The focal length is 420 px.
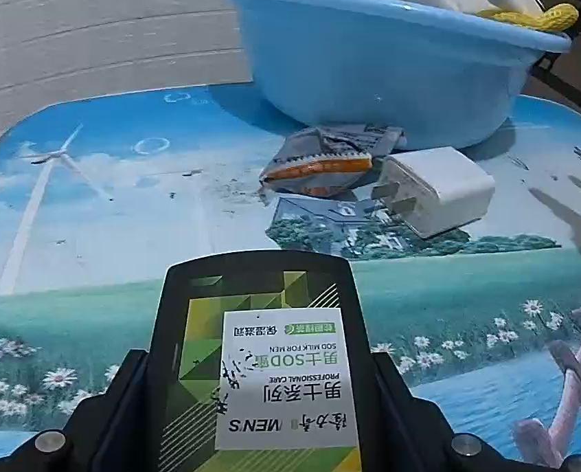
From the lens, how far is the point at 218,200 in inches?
7.88

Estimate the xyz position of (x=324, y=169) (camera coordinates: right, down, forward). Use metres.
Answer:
(0.016, -0.030, 0.189)

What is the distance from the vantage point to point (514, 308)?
158mm

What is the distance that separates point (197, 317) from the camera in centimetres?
11.4

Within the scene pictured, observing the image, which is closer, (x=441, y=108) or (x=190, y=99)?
(x=441, y=108)

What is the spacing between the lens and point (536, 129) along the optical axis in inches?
12.86

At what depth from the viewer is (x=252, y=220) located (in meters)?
0.190

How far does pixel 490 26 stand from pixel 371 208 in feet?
0.347

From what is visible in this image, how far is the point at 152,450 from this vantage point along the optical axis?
0.083m

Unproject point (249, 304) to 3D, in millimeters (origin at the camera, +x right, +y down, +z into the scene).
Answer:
(-11, 19, 117)

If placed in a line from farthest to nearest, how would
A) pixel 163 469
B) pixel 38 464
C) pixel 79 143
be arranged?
pixel 79 143
pixel 163 469
pixel 38 464

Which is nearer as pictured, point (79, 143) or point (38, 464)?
point (38, 464)

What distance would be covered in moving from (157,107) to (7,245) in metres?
0.160

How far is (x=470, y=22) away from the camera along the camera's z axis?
0.512 ft

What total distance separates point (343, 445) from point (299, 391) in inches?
0.68

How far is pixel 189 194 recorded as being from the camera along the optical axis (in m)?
0.203

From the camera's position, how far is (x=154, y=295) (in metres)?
0.151

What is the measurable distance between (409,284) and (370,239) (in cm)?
3.0

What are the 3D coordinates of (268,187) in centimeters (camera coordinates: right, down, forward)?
(-1.1, -2.4, 20.8)

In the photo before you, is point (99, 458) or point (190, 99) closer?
point (99, 458)

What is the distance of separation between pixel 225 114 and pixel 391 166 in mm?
139

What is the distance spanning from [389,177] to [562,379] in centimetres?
11.7

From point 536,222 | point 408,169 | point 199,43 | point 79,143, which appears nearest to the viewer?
point 408,169
